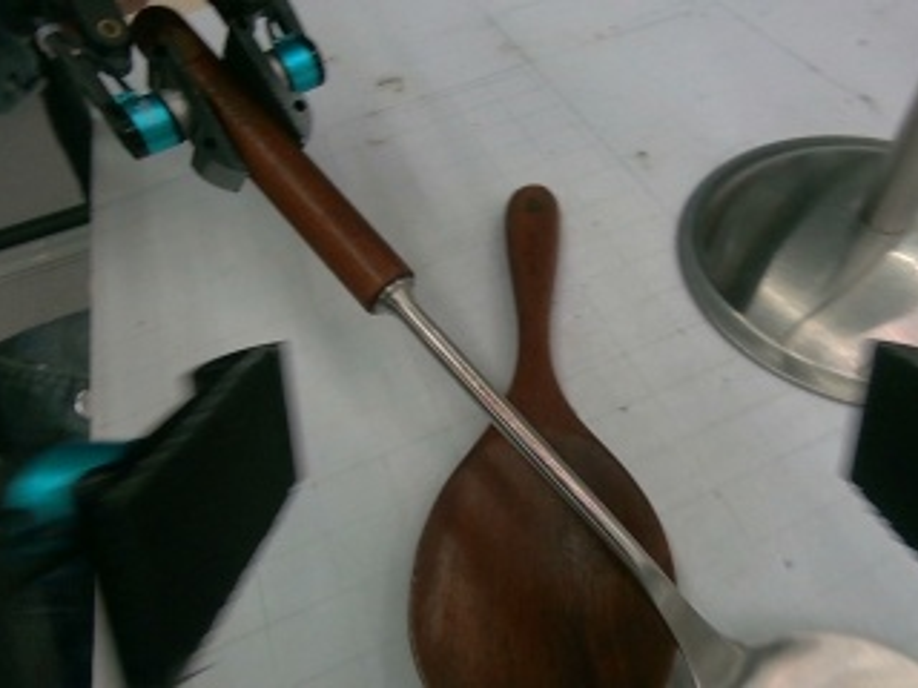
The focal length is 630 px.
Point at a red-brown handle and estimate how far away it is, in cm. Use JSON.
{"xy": [360, 256], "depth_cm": 15.9}
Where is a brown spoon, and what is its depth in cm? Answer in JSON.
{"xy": [532, 614], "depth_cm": 17.2}
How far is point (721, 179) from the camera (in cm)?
28.1
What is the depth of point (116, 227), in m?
0.30
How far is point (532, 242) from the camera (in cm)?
25.1
